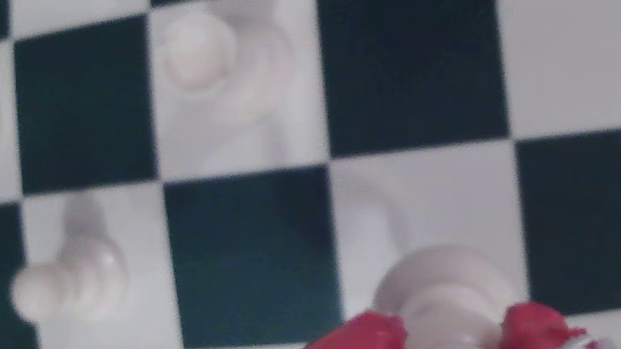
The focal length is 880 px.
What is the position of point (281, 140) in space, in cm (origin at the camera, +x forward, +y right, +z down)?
(18.1, -0.6, -0.7)

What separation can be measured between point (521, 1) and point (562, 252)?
0.052 m

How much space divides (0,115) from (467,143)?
10.9 cm

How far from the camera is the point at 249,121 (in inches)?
7.01

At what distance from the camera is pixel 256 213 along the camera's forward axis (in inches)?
7.16

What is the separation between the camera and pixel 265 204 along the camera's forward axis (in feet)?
0.595

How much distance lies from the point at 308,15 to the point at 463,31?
0.106ft

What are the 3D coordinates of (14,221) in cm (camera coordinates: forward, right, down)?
(19.4, -7.1, 1.1)

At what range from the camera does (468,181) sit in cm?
17.3

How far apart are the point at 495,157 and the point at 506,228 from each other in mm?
15

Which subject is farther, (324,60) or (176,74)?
(324,60)

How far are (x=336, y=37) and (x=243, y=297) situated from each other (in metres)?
0.058

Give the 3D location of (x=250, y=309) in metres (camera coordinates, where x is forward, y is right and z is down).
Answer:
(0.182, -0.013, 0.028)

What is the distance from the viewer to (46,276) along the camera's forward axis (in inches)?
6.44

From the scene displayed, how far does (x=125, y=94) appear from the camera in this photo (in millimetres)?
188

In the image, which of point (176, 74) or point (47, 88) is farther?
point (47, 88)

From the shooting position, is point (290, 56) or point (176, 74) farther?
point (290, 56)

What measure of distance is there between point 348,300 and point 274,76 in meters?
0.048

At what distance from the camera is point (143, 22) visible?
0.187 metres

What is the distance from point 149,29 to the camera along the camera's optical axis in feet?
0.613

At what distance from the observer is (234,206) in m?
0.183
